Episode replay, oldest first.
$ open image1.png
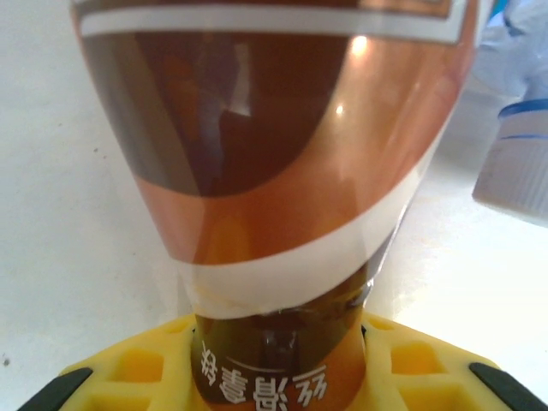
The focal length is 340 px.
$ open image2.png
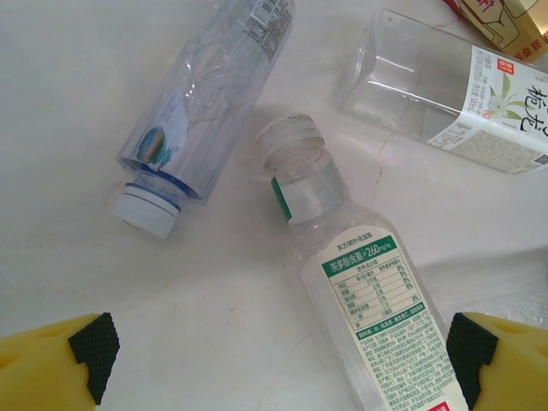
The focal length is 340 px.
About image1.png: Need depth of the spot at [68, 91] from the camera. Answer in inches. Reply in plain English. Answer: The camera is separated from the spot at [68, 91] by 3.4 in.
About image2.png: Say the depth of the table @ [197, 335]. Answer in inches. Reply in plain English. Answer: The table @ [197, 335] appears at a camera distance of 7.8 in.
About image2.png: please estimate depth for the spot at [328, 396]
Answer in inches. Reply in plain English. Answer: The spot at [328, 396] sits 7.9 in from the camera.
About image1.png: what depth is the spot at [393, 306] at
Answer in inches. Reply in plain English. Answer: Relative to the camera, the spot at [393, 306] sits at a depth of 3.7 in.
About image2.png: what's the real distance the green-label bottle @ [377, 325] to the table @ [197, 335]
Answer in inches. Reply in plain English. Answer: The table @ [197, 335] lies at a distance from the green-label bottle @ [377, 325] of about 4.2 in.
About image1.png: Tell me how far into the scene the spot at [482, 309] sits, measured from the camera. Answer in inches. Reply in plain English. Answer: The camera sees the spot at [482, 309] at a depth of 3.6 in.
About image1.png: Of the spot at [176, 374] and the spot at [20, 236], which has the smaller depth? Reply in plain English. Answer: For the spot at [176, 374] versus the spot at [20, 236], closer to the camera is the spot at [176, 374].
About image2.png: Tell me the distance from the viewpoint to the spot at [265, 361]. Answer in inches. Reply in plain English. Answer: The distance between the lens and the spot at [265, 361] is 7.9 in.
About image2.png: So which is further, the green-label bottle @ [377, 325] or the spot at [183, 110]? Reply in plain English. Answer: From the camera's viewpoint, the farther of the green-label bottle @ [377, 325] and the spot at [183, 110] is the spot at [183, 110].
